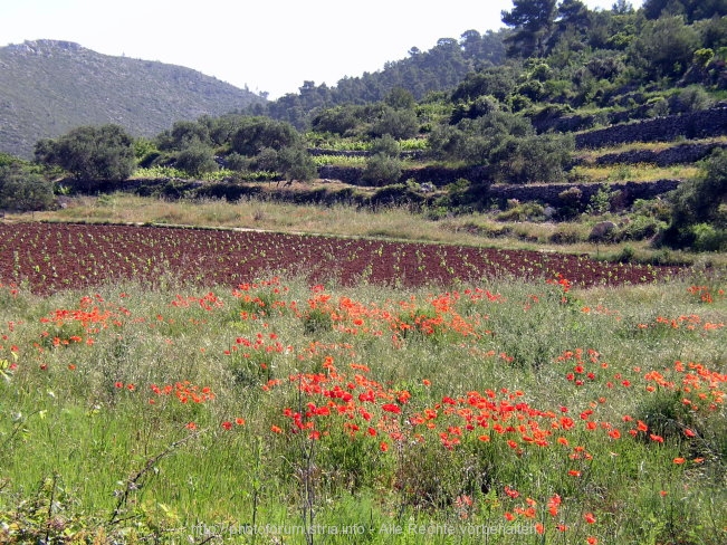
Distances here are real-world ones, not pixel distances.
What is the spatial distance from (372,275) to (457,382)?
9838 mm

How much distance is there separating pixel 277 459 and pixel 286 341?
2773 mm

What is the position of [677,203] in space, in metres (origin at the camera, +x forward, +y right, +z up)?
(19.00, 11.11, 2.43)

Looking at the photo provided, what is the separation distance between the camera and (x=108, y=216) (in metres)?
29.2

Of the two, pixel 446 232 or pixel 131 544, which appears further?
pixel 446 232

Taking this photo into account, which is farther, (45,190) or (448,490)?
(45,190)

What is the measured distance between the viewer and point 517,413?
417cm

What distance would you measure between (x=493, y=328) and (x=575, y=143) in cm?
3044

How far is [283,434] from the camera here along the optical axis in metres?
4.12

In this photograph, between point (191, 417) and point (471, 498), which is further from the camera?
point (191, 417)

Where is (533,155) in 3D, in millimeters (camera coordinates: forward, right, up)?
(28766, 9095, 6253)

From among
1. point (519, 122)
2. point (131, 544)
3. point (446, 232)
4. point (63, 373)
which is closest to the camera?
point (131, 544)

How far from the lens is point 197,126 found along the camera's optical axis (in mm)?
57375

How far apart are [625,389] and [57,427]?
16.7 feet

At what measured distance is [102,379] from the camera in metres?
5.15

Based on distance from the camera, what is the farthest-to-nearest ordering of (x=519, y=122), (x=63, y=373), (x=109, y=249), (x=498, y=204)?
1. (x=519, y=122)
2. (x=498, y=204)
3. (x=109, y=249)
4. (x=63, y=373)

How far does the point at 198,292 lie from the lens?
37.4 ft

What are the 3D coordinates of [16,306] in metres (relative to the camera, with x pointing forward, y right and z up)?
(9.62, -6.22, -0.61)

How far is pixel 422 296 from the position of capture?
35.6 ft

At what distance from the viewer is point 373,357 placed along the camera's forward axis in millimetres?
6070

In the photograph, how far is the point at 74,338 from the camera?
21.0ft

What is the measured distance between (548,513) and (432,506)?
0.86 meters

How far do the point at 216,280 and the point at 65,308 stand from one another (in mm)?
5405
